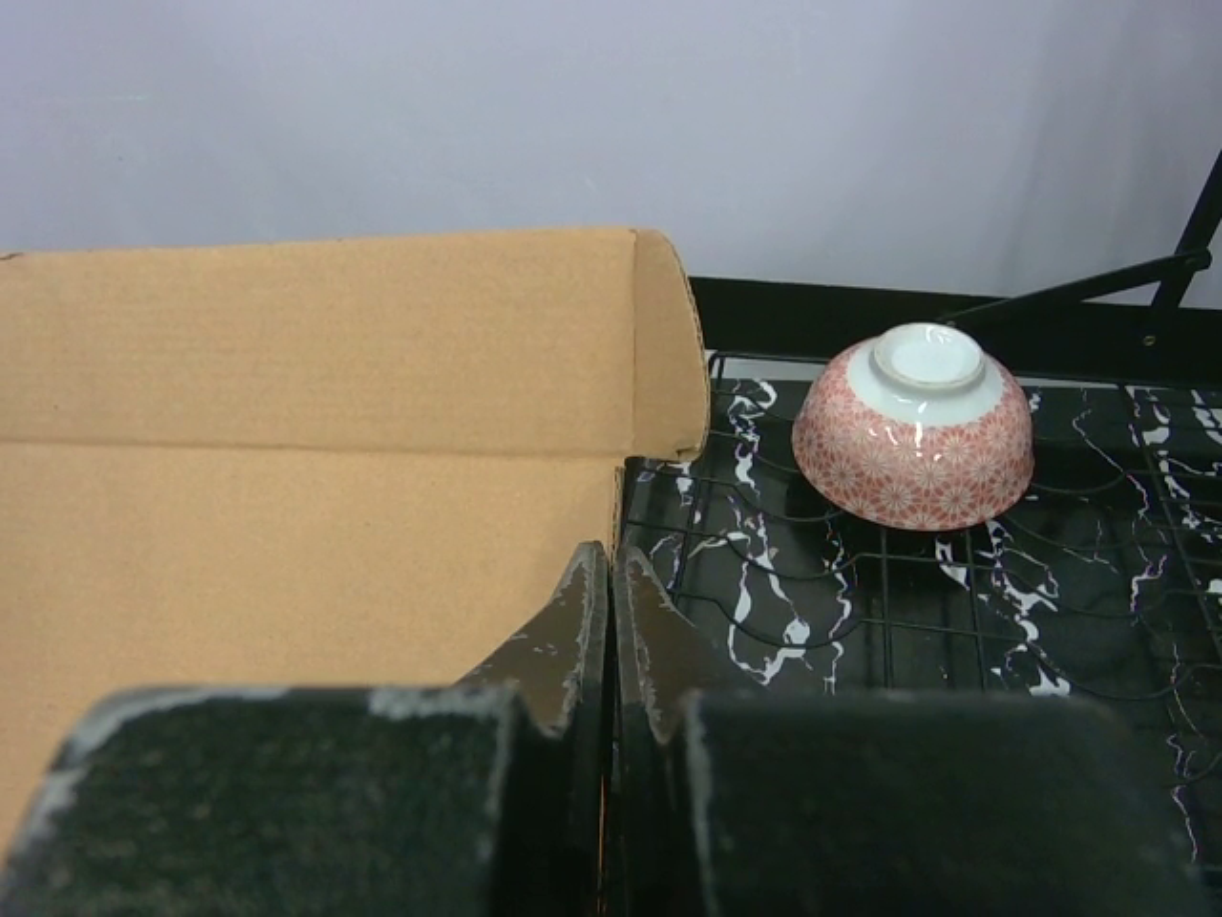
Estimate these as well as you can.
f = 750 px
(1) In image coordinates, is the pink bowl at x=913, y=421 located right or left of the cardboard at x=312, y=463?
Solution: Right
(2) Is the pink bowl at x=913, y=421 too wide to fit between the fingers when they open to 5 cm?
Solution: Yes
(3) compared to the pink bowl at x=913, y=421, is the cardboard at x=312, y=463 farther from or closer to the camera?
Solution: Closer
